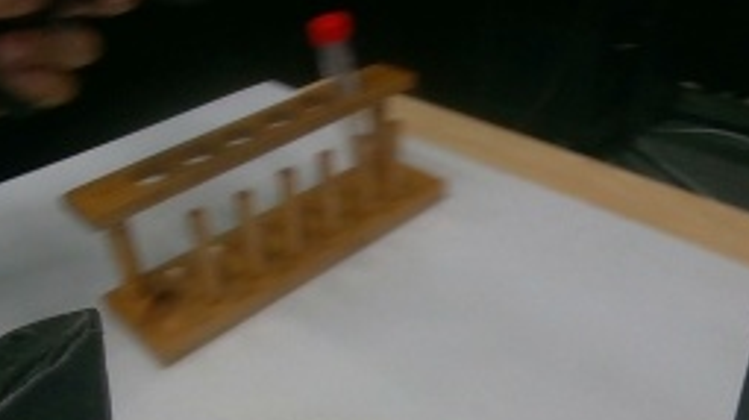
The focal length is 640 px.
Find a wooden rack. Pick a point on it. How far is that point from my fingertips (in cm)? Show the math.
Where the fingertips would meet: at (404, 336), depth ≈ 11.2 cm
Wooden rack: at (180, 301), depth ≈ 36.9 cm
Forward = object depth − fingertip depth = 36.9 − 11.2 = 25.7 cm
Right of the fingertips ≈ -10.9 cm
Down from the fingertips ≈ -0.5 cm
Distance = √(forward² + right² + down²) = √(25.7² + (-10.9)² + (-0.5)²) = 27.9 cm
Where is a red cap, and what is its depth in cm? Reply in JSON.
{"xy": [330, 27], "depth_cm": 38.0}
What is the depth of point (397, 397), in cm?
32.5
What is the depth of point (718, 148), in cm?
176.7
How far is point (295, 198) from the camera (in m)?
0.373
